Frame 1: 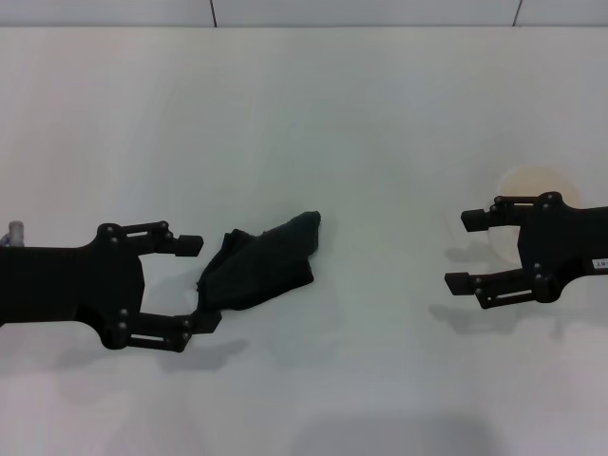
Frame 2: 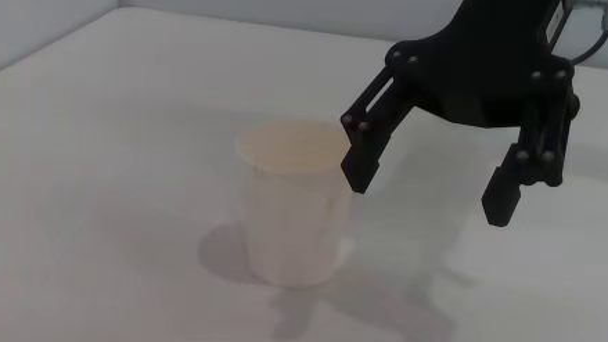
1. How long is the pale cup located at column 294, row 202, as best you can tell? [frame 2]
approximately 9.8 cm
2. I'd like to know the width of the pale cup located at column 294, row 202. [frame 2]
approximately 6.1 cm
